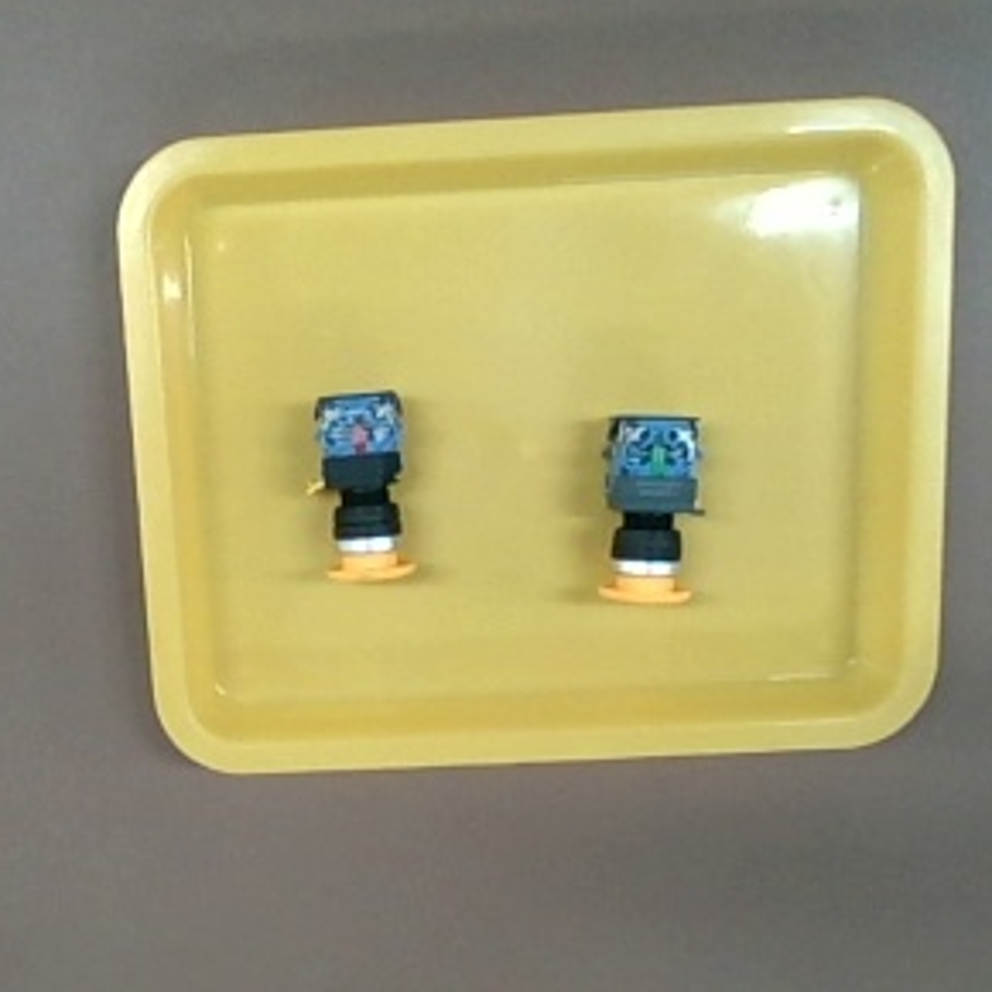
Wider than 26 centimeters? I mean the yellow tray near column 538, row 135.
yes

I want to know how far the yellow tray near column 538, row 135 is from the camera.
20.8 inches

